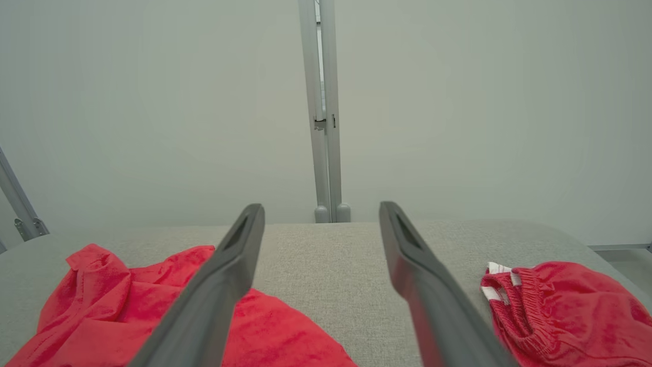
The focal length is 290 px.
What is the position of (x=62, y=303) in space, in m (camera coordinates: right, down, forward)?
(-0.330, 0.151, 0.330)

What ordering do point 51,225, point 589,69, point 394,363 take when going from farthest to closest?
1. point 51,225
2. point 589,69
3. point 394,363

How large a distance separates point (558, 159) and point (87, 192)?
119.8 centimetres

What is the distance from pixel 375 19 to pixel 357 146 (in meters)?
0.258

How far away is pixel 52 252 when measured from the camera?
1.573 ft

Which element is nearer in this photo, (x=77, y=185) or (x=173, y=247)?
(x=173, y=247)

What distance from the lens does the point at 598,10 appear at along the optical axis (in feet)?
1.814

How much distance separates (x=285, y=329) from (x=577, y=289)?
0.311 metres

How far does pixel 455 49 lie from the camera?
23.13 inches

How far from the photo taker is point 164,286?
0.353 meters

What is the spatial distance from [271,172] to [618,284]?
2.019 feet

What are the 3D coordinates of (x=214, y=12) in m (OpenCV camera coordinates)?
(-0.221, -0.340, 0.560)

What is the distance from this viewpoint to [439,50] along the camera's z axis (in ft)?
1.933

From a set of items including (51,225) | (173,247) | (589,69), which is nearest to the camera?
(173,247)

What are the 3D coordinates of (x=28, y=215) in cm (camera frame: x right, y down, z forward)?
(-87.8, 9.4, 77.4)

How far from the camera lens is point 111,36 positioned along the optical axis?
0.578 metres

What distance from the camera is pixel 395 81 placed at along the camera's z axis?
0.616 m

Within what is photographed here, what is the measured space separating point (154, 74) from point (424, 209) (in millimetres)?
705

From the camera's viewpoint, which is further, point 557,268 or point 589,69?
point 589,69

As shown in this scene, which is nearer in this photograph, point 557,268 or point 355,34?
point 557,268

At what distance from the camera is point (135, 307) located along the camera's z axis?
1.102 ft

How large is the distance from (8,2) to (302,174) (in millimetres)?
737

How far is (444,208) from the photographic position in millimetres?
733
